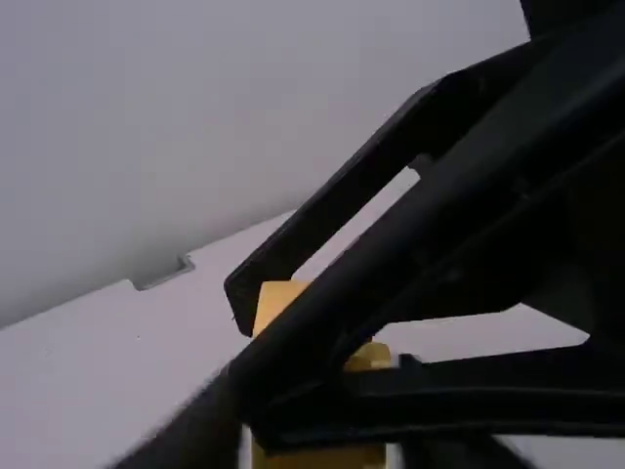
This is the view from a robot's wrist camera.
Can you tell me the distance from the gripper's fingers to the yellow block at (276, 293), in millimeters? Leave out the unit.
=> 28
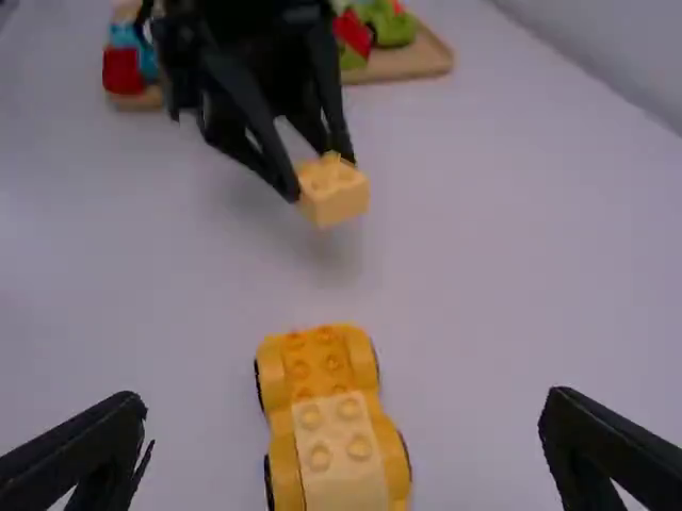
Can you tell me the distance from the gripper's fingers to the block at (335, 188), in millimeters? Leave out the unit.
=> 129
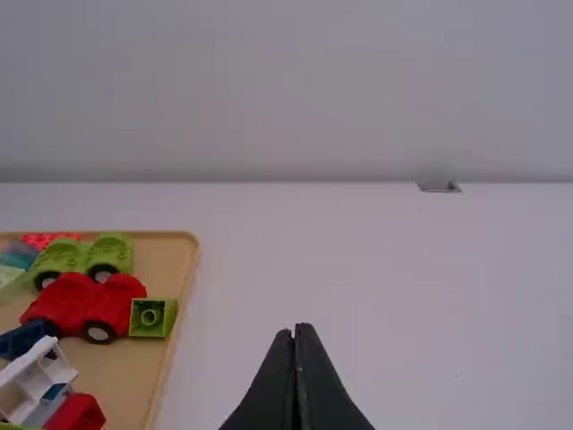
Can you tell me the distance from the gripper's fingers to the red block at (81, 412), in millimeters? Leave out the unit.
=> 213
